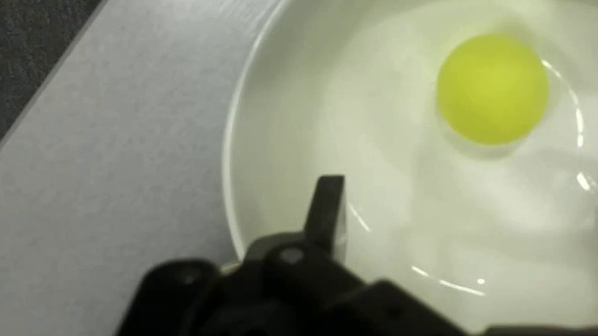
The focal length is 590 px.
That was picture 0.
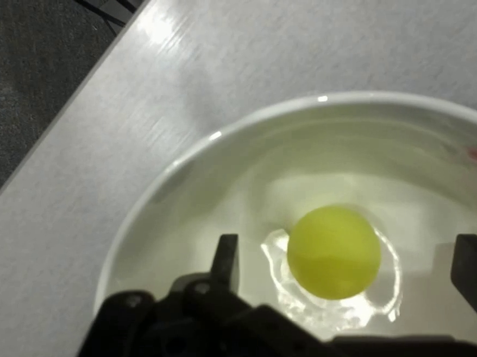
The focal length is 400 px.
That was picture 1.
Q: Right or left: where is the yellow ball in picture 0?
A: Right.
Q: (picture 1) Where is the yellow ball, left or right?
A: Right.
